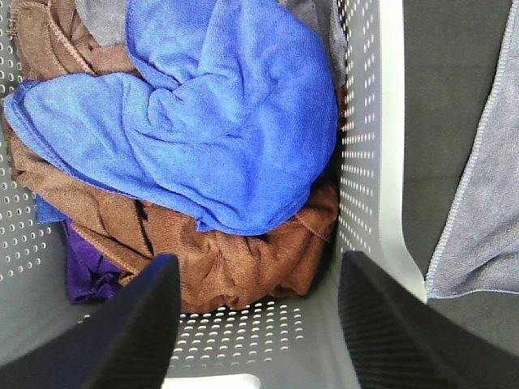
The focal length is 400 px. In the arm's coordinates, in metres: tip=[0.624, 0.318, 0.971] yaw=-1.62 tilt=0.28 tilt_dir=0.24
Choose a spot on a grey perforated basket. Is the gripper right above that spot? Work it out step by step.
Grey perforated basket: pixel (287, 344)
Spot straight below the gripper: (272, 197)
Gap right in the image ≈ 0.012 m
Gap up in the image ≈ -0.088 m
Image right, in the arm's axes = (cos(yaw), sin(yaw)) = (cos(-1.62), sin(-1.62)) = (-0.049, -0.999)
Image up, in the arm's axes = (-sin(yaw), cos(yaw)) = (0.999, -0.049)
Move = gap right × image right + gap up × image up = 0.012 × (-0.049, -0.999) + (-0.088) × (0.999, -0.049) = (-0.088, -0.008) m
New position = tip + move = (0.624, 0.318) + (-0.088, -0.008) = (0.536, 0.310) m
Distance to move = √((-0.088)² + (-0.008)²) = 0.088 m
Lined up (within 0.02 m)? 0.088 ≥ 0.02, so no
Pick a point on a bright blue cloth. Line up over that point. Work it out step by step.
Bright blue cloth: pixel (222, 138)
Spot straight below the gripper: (272, 197)
Gap right in the image ≈ -0.037 m
Gap up in the image ≈ 0.043 m
Image right, in the arm's axes = (cos(yaw), sin(yaw)) = (cos(-1.62), sin(-1.62)) = (-0.049, -0.999)
Image up, in the arm's axes = (-sin(yaw), cos(yaw)) = (0.999, -0.049)
Move = gap right × image right + gap up × image up = -0.037 × (-0.049, -0.999) + 0.043 × (0.999, -0.049) = (0.045, 0.035) m
New position = tip + move = (0.624, 0.318) + (0.045, 0.035) = (0.669, 0.353) m
Distance to move = √(0.045² + 0.035²) = 0.057 m
Lined up already (within 0.02 m)? 0.057 ≥ 0.02, so no
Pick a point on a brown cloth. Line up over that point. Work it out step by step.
Brown cloth: pixel (229, 271)
Spot straight below the gripper: (272, 197)
Gap right in the image ≈ -0.029 m
Gap up in the image ≈ -0.053 m
Image right, in the arm's axes = (cos(yaw), sin(yaw)) = (cos(-1.62), sin(-1.62)) = (-0.049, -0.999)
Image up, in the arm's axes = (-sin(yaw), cos(yaw)) = (0.999, -0.049)
Move = gap right × image right + gap up × image up = -0.029 × (-0.049, -0.999) + (-0.053) × (0.999, -0.049) = (-0.052, 0.032) m
New position = tip + move = (0.624, 0.318) + (-0.052, 0.032) = (0.572, 0.350) m
Distance to move = √((-0.052)² + 0.032²) = 0.061 m
Lined up already (within 0.02 m)? 0.061 ≥ 0.02, so no
